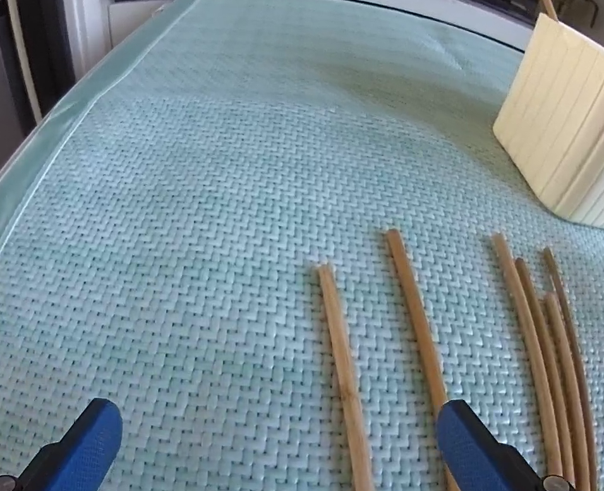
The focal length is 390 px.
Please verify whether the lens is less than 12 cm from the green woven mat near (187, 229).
no
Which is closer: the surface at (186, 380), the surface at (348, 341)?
the surface at (186, 380)
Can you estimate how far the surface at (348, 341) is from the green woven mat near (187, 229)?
9.3 cm
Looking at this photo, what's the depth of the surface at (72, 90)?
27.8 cm
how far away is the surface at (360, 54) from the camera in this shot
38.7 cm
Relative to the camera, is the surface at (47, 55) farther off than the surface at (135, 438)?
yes
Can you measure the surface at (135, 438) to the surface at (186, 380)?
3.0 cm
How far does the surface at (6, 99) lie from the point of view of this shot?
58.8 cm
